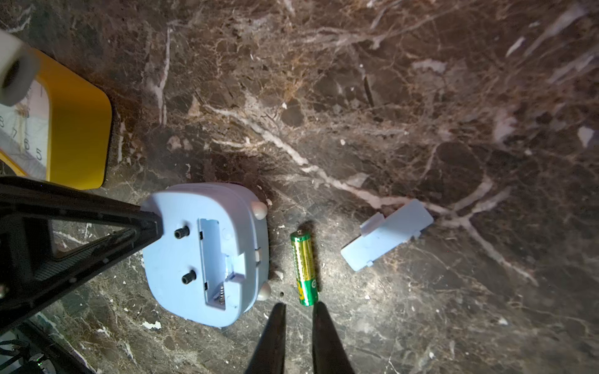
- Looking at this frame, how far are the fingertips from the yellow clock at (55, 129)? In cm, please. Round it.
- 24 centimetres.
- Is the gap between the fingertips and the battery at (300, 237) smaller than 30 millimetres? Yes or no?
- No.
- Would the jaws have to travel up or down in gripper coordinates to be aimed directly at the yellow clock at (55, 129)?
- Up.
